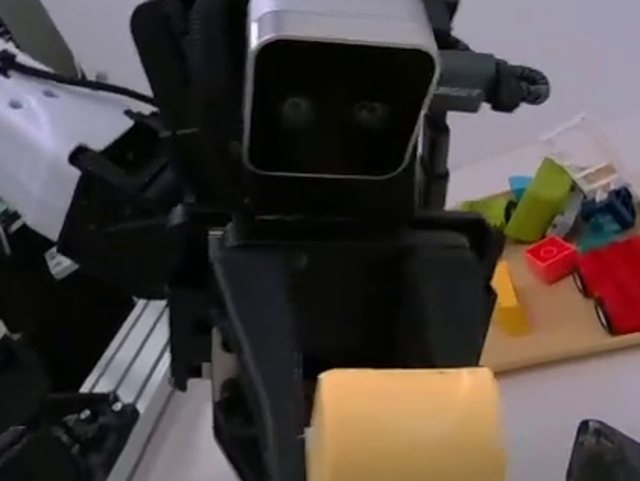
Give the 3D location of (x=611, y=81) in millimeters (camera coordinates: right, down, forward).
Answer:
(347, -189, 715)

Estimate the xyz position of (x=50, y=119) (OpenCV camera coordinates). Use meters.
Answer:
(-0.121, -0.054, 0.264)

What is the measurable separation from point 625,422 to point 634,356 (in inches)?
2.32

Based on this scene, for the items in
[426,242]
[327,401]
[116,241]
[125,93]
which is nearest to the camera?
[327,401]

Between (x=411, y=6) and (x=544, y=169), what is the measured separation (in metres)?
0.464

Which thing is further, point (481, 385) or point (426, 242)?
point (426, 242)

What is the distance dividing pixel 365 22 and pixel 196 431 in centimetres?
50.4

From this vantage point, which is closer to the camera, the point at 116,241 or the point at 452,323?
the point at 452,323

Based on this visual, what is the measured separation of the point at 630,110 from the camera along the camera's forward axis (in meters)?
0.730

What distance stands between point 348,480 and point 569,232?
0.496m

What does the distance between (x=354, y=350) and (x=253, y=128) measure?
7.5 centimetres

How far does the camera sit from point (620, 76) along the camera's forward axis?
0.711m

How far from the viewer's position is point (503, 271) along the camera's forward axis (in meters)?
0.514

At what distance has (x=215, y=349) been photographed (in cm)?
17.1

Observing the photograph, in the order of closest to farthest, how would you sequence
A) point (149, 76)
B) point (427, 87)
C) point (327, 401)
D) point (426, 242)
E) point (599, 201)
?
1. point (327, 401)
2. point (427, 87)
3. point (426, 242)
4. point (149, 76)
5. point (599, 201)

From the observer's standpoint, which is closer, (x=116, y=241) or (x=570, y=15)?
(x=116, y=241)

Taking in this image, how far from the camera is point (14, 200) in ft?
0.885

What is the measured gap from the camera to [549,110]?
2.421 ft

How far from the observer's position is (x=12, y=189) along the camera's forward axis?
267 mm

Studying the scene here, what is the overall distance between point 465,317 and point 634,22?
670mm

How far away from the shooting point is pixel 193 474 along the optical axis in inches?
20.18

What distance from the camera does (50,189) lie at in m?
0.259

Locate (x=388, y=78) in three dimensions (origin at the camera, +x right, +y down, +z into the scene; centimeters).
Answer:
(1.5, -3.7, 13.6)
